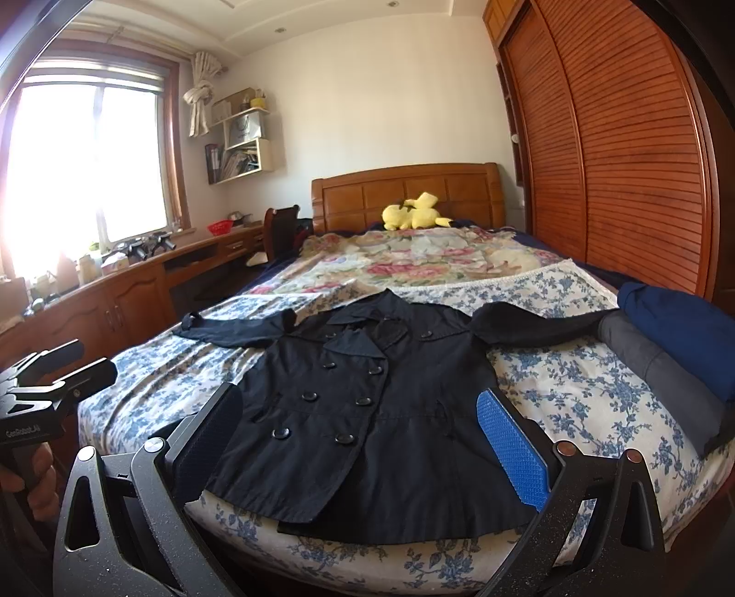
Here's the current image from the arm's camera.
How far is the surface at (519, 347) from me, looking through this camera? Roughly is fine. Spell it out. Fifty centimetres
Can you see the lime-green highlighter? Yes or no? No
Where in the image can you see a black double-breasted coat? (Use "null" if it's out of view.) (368, 395)
